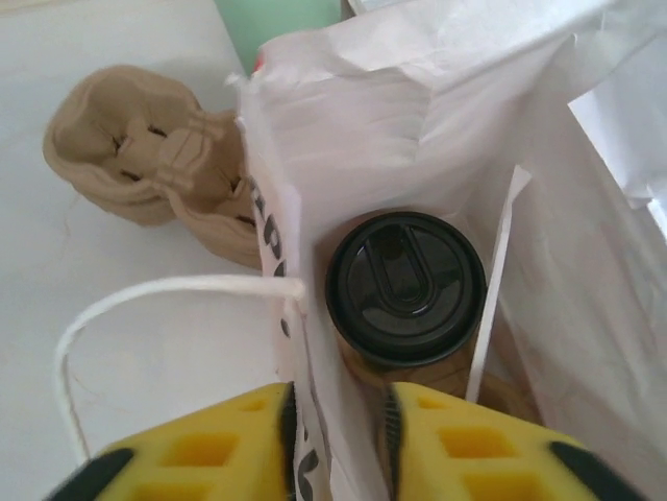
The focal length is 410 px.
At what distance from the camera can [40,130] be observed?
1.412 ft

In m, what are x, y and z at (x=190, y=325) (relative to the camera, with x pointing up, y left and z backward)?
(-0.065, 0.125, -0.355)

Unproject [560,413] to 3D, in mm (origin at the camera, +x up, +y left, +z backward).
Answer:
(-100, -138, -248)

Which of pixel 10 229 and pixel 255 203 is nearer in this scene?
pixel 255 203

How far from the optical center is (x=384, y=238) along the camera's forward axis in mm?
225

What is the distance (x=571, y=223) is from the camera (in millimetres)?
176

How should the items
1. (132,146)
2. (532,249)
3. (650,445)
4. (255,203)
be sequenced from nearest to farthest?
(255,203) < (650,445) < (532,249) < (132,146)

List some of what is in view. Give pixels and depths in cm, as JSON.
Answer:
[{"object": "paper bag", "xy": [353, 125], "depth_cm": 14.1}, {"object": "pulp cup carrier", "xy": [156, 167], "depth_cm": 29.9}, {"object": "takeout coffee", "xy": [405, 287], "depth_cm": 21.8}]

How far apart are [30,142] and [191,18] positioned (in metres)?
0.22

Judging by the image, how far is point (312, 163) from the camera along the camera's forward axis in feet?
0.50

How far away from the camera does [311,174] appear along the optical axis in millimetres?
158

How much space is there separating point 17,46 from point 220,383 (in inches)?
18.03

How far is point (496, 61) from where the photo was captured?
0.13 metres

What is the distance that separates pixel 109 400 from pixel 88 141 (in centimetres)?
21.3

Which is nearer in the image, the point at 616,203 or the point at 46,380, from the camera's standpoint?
the point at 616,203

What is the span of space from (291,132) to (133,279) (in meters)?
0.30

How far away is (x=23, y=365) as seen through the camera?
358 millimetres

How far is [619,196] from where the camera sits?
13.9 cm
